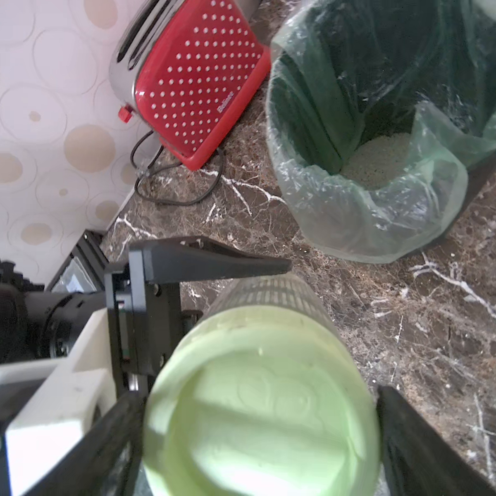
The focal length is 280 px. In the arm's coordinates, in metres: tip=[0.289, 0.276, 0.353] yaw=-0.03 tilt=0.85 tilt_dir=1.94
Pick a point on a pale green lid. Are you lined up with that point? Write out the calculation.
Pale green lid: at (259, 413)
Going straight down, the gripper lands at: (261, 404)
Gap right in the image ≈ 0.002 m
Gap up in the image ≈ -0.001 m
Image right, in the arm's axes = (cos(yaw), sin(yaw)) = (cos(-0.03), sin(-0.03)) = (1.000, -0.030)
Image up, in the arm's axes = (-sin(yaw), cos(yaw)) = (0.030, 1.000)
Move = gap right × image right + gap up × image up = 0.002 × (1.000, -0.030) + (-0.001) × (0.030, 1.000) = (0.002, -0.001) m
Goal = tip + move = (0.289, 0.276) + (0.002, -0.001) = (0.291, 0.275) m
Distance to move = √(0.002² + (-0.001)²) = 0.002 m
Lined up (within 0.02 m)? 0.002 < 0.02, so yes
